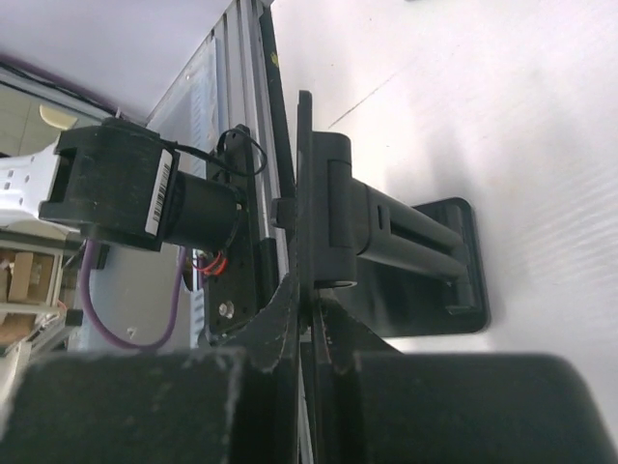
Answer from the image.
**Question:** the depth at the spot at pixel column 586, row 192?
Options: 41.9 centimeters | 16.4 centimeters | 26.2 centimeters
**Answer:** 16.4 centimeters

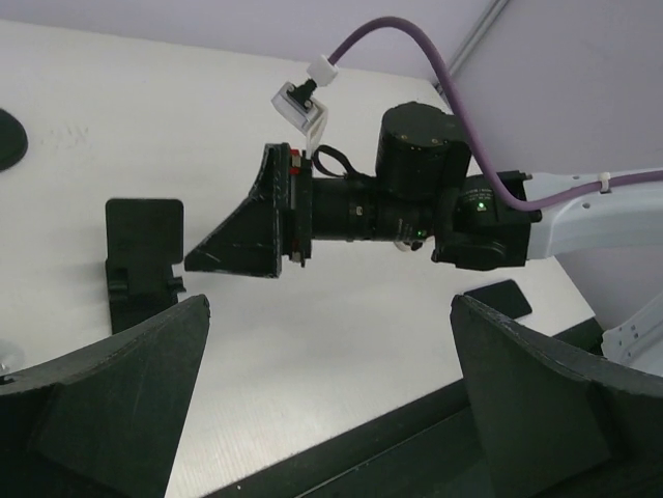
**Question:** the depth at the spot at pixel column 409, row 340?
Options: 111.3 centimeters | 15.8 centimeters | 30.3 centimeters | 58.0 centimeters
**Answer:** 58.0 centimeters

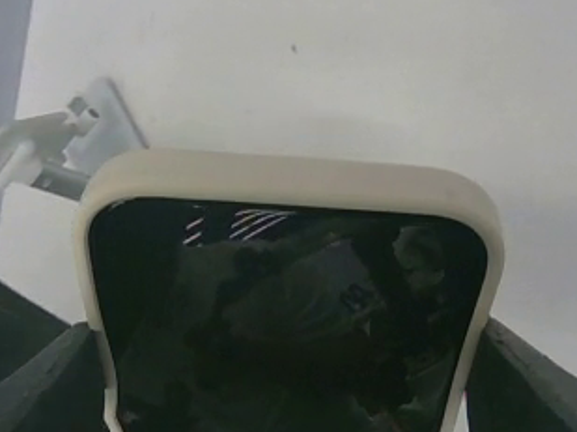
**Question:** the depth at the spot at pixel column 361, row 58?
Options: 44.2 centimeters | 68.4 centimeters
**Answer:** 44.2 centimeters

